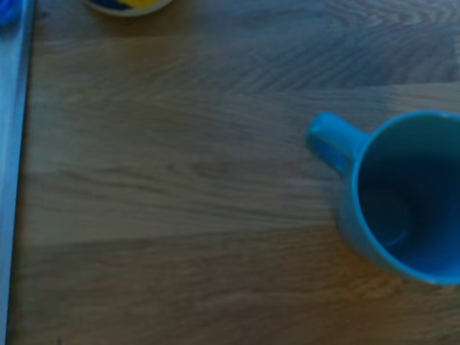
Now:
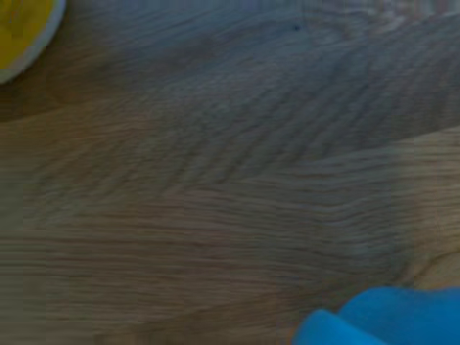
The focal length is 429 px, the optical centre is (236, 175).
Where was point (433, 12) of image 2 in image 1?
[399, 20]
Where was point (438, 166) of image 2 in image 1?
[384, 105]
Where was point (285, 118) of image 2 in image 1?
[302, 63]
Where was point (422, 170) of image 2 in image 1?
[375, 106]
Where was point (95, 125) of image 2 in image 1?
[192, 48]
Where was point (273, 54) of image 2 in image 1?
[301, 27]
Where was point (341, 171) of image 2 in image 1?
[328, 98]
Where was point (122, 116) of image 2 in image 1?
[208, 45]
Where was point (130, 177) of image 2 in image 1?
[207, 80]
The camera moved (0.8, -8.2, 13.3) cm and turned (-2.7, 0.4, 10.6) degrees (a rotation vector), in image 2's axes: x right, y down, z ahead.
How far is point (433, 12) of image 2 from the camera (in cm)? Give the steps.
Same point in image 1: (399, 20)
Lens distortion: small
With the camera's turn undone = (399, 20) rotated by (2.7, -0.4, -10.6) degrees = (365, -31)
Disparity in x = 365 - 433 = -68 px
Pixels from centre = 365 - 236 = 129 px
Depth = (focal length * move right - pixels from centre * move ahead) / disparity = (429 * 0.8 - 129 * 13.3) / (-68) = (343.2 - 1715.7) / (-68) = -1372.5 / (-68) = 20.2 cm
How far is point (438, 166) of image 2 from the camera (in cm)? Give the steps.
Same point in image 1: (384, 105)
Lens distortion: small
With the camera's turn undone = (384, 105) rotated by (2.7, -0.4, -10.6) degrees = (365, 58)
Disparity in y = 58 - 166 = -108 px
Pixels from centre = 58 - 175 = -117 px
Depth = (focal length * move down - pixels from centre * move ahead) / disparity = (429 * (-8.2) - (-117) * 13.3) / (-108) = (-3517.8 - (-1556.1)) / (-108) = -1961.7 / (-108) = 18.2 cm
